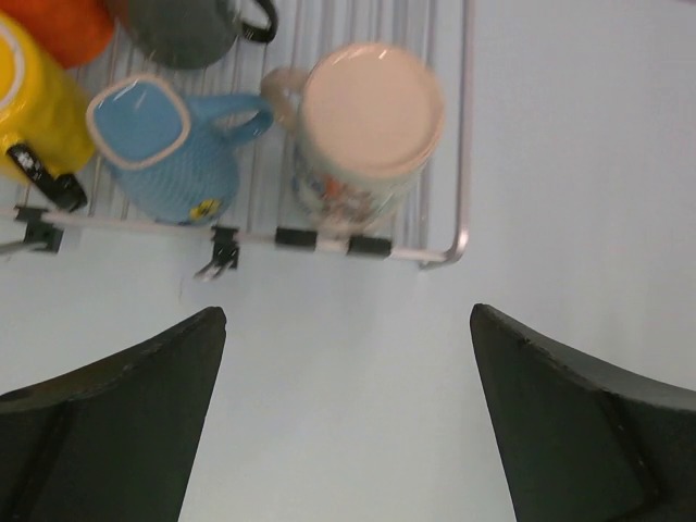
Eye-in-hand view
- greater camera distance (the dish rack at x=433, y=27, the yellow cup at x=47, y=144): the dish rack
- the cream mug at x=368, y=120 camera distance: 0.217 meters
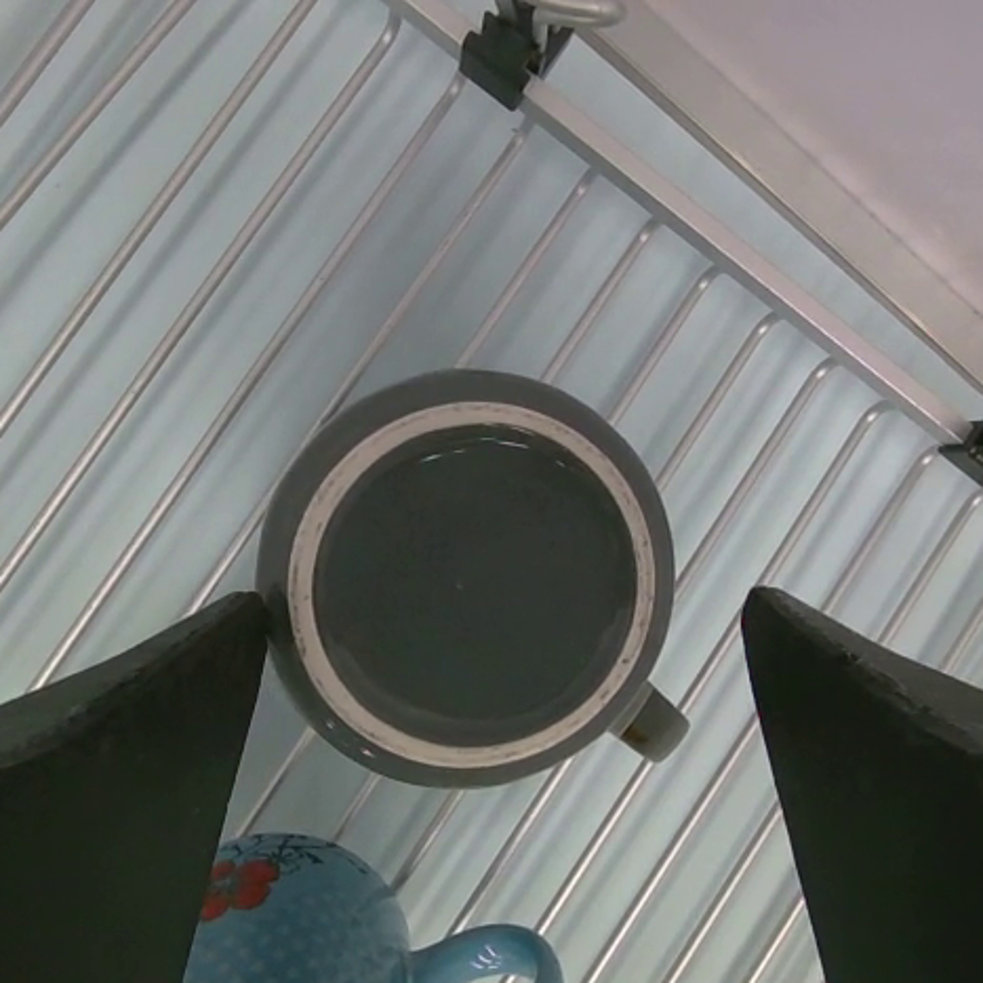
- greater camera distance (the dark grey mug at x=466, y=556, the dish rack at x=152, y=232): the dish rack
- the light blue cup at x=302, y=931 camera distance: 0.200 meters
